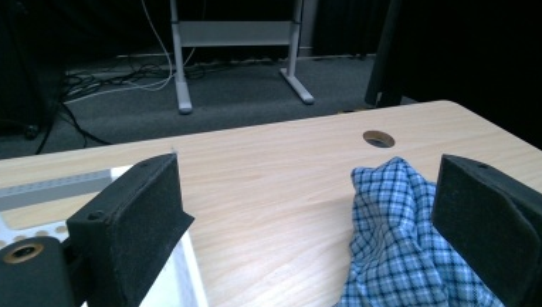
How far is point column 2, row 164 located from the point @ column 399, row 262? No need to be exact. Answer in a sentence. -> My estimate is 17 inches.
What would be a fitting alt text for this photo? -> A robot gripper's two dark fingers reach over a light wooden table with a crumpled checked cloth and a white object on it.
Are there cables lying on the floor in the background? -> Yes, near the left side.
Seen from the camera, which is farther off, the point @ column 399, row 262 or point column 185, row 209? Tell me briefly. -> Point column 185, row 209, I'd say.
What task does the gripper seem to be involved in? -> It seems to be handling a piece of fabric on the table, perhaps to pick it up or move it.
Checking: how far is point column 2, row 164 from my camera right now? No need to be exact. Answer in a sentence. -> It's 14 inches away.
